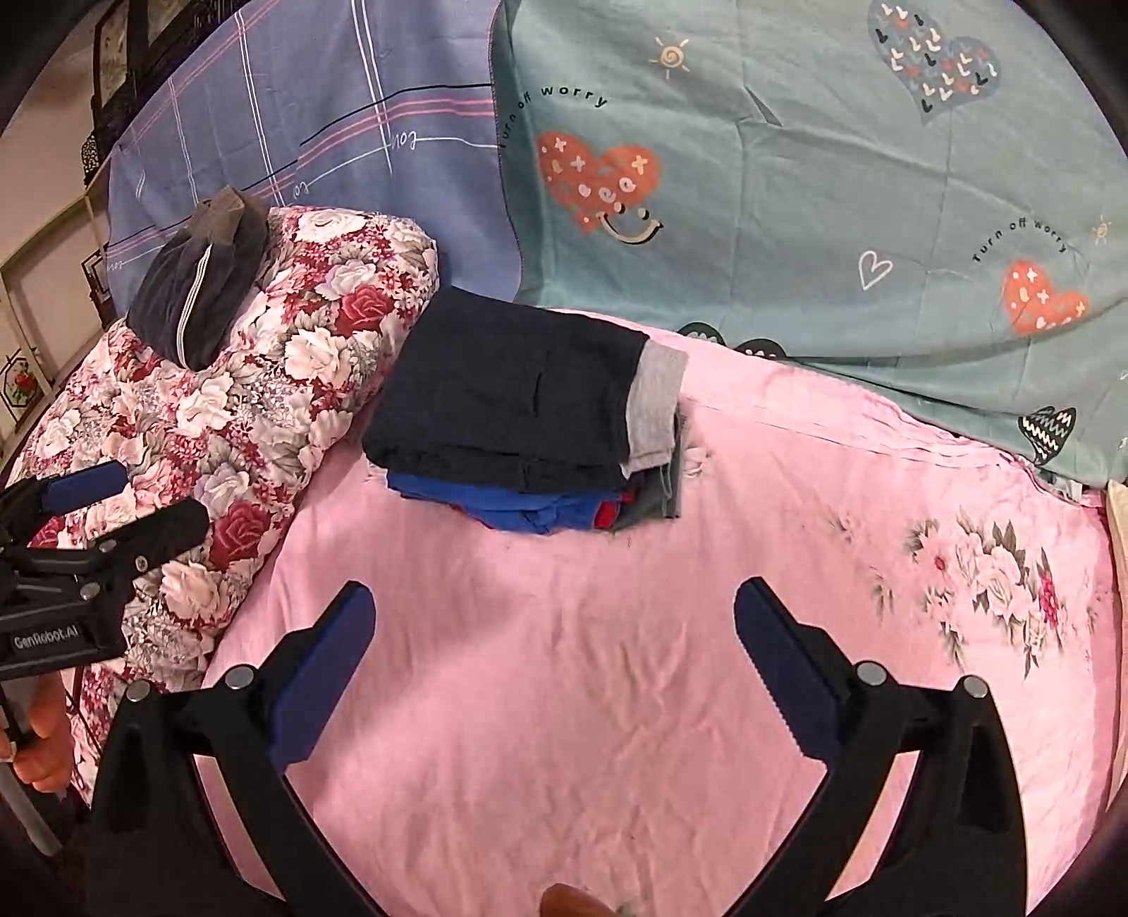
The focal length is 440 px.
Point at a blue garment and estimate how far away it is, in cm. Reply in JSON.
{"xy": [538, 513], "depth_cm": 33.7}
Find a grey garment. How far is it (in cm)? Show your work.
Location: (652, 399)
Opposite edges: (627, 405), (675, 413)
Apparent span = √((675 − 627)² + (413 − 405)²) = 49 px
Physical span ≈ 3.4 cm
Depth = focal length × physical span / apparent span = 440 × 3.4 / 49 = 30.5 cm
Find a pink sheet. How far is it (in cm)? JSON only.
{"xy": [558, 708], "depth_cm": 27.7}
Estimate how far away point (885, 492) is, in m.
0.365
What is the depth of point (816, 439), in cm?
41.1
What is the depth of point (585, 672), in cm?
29.4
